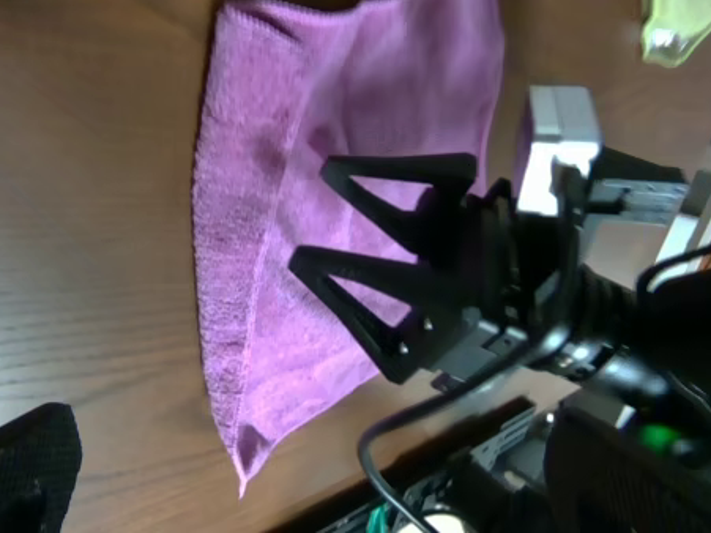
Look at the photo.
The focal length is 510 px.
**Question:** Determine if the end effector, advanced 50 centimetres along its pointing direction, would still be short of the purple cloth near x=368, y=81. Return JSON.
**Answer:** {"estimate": false}

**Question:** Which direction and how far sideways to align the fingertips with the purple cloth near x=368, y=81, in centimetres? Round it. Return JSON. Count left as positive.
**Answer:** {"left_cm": -4}

